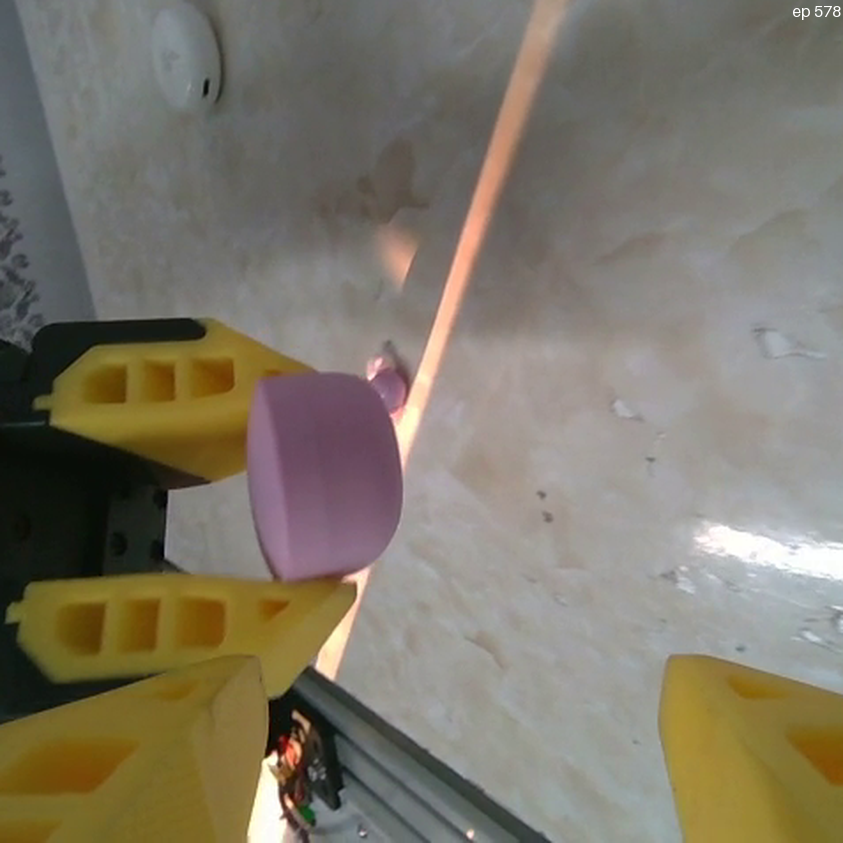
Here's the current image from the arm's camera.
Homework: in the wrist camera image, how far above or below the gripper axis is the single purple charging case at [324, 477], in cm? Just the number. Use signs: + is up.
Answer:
0.9
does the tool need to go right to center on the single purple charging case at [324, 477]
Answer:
no
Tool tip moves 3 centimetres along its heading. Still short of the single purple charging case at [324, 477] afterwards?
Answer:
yes
